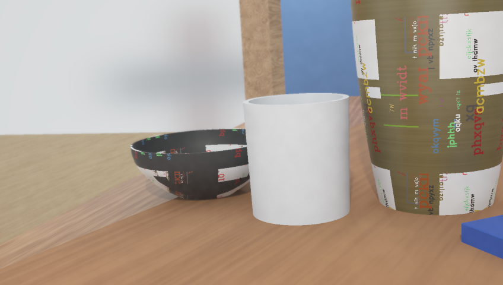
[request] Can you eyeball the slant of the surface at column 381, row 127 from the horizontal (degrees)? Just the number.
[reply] 83
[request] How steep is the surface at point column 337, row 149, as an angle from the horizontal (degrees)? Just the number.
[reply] 88
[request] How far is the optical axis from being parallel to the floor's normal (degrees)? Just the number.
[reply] 80
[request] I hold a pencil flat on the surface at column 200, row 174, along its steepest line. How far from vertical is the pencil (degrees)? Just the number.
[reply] 29
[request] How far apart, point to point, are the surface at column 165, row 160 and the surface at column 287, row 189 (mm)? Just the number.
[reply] 81
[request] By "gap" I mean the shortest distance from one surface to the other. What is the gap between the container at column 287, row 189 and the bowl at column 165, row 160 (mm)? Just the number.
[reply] 6
